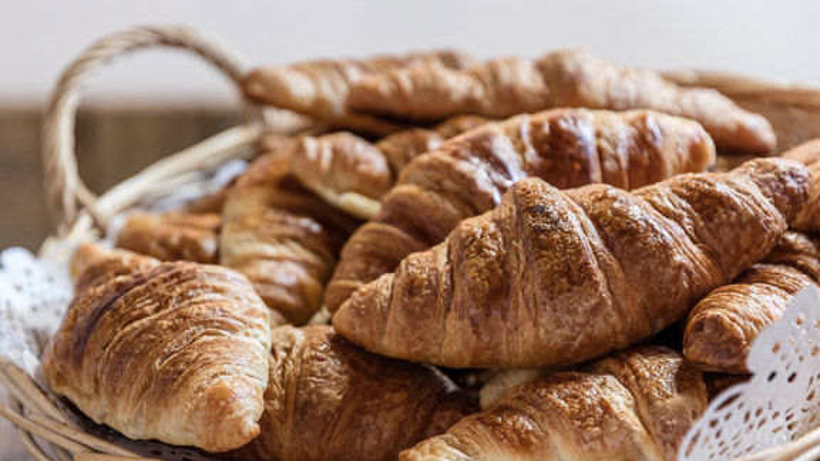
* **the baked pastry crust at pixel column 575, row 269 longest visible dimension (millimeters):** 143
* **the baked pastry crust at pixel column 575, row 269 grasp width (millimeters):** 54
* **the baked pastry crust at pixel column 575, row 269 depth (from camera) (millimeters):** 456
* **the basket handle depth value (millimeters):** 613
